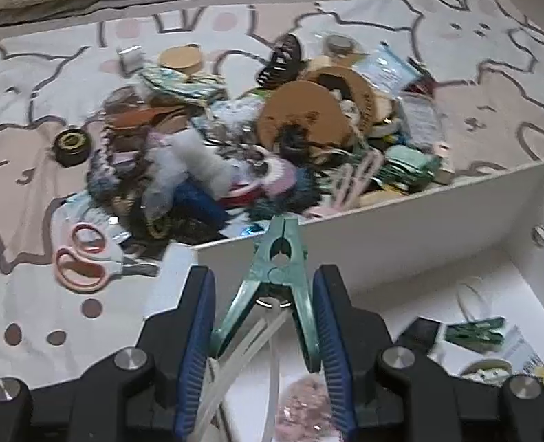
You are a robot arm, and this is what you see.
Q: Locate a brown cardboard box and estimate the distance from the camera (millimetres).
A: Can't see any brown cardboard box.
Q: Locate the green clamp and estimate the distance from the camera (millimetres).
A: x=275, y=271, 126 millimetres
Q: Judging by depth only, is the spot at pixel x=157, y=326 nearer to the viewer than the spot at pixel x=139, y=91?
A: Yep.
